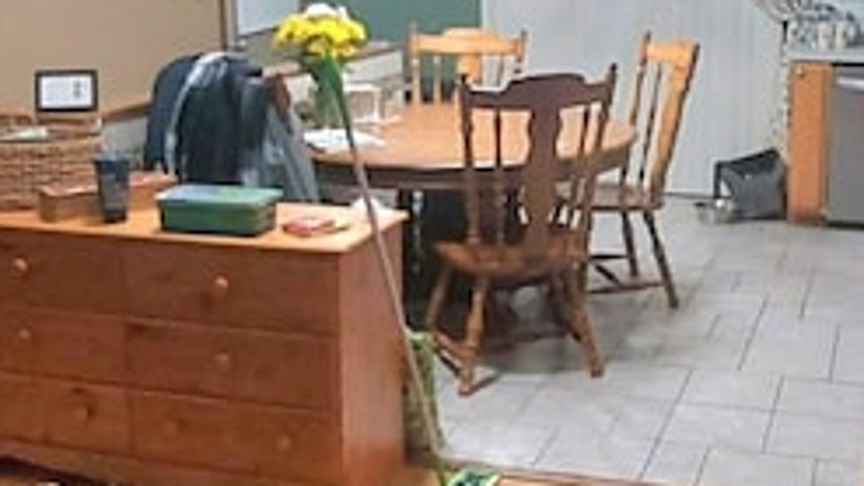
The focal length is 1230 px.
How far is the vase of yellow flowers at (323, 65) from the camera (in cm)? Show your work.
Edges: (284, 18), (349, 135)
Physical span ≈ 34.2 cm
Span in pixels = √((349 − 284)² + (135 − 18)²) = 134 px
Depth = focal length × physical span ÷ span in pixels = 1230 × 34.2 ÷ 134 = 313.9 cm
